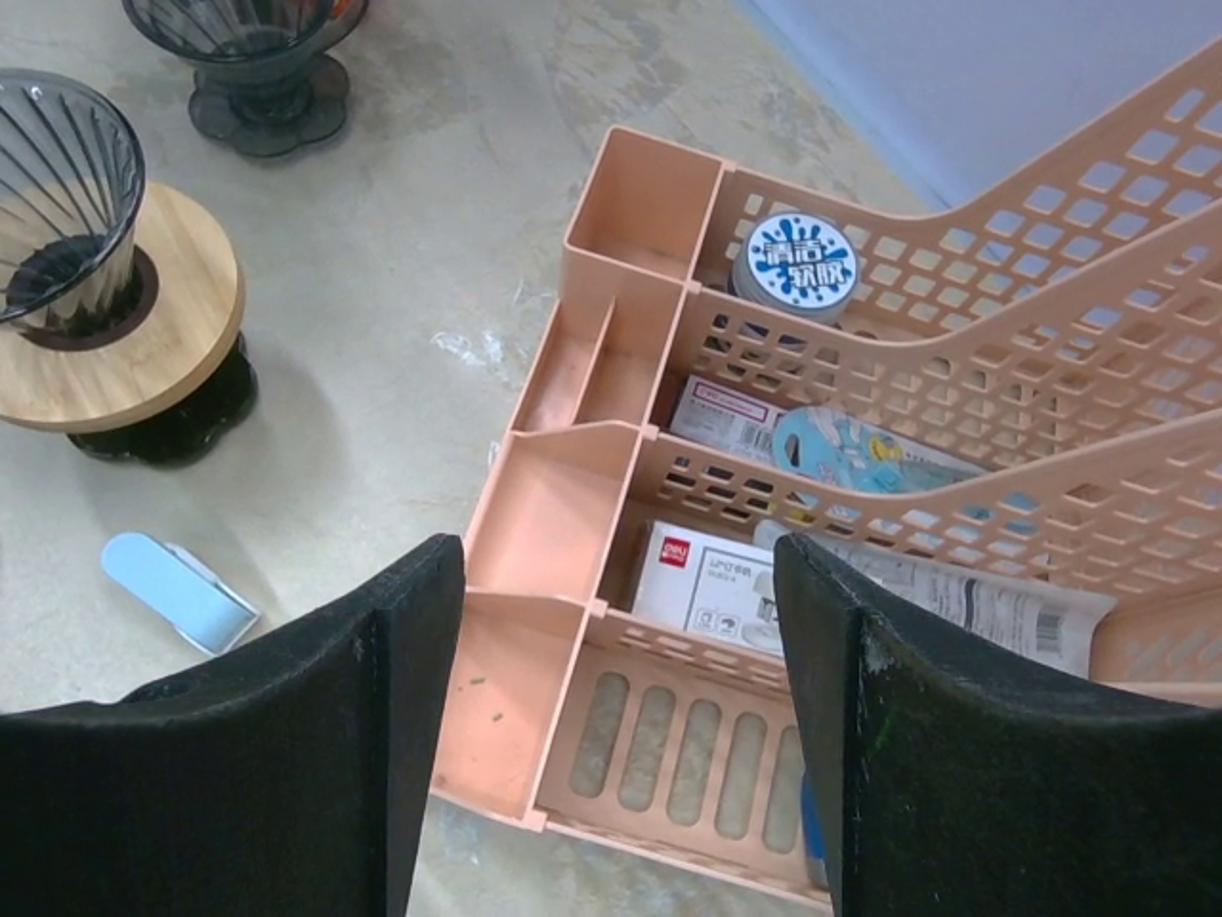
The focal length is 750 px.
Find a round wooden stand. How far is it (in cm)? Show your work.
Pixel: (111, 396)
Edge pixels: (65, 432), (235, 260)
Size in the image = √((235 − 65)² + (432 − 260)²) = 242 px
Physical size ≈ 9.7 cm
Depth = focal length × physical size / size in the image = 750 × 9.7 / 242 = 30.1 cm
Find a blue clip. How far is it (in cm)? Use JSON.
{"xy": [167, 577], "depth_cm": 32.0}
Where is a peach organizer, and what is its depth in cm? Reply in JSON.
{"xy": [1028, 329], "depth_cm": 31.9}
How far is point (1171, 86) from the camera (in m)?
0.290
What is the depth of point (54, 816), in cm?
4.8
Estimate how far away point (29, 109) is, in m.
0.278
